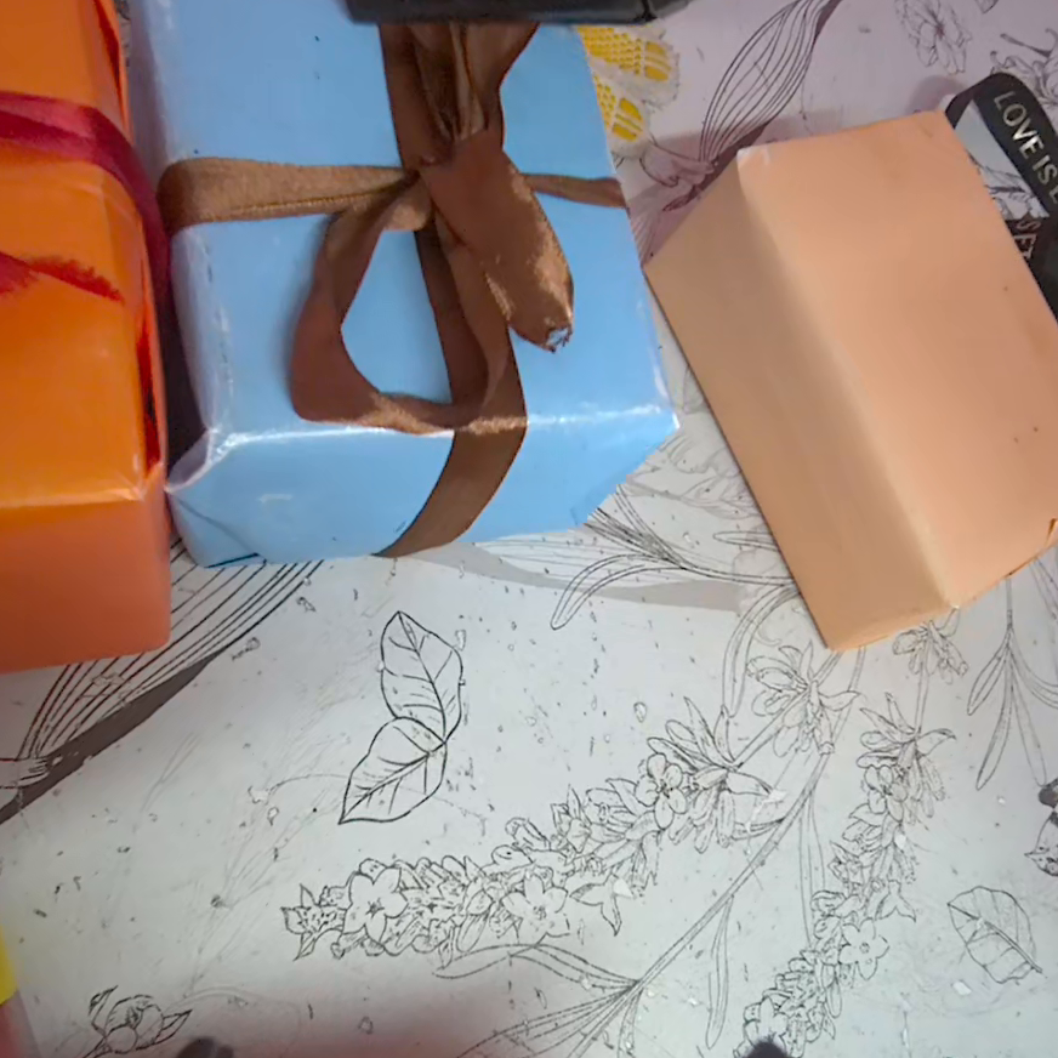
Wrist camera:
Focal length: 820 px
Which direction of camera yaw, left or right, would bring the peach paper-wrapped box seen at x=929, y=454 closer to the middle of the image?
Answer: right
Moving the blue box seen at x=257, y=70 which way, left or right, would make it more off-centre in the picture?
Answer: left
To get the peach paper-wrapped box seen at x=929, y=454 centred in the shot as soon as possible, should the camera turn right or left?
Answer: right
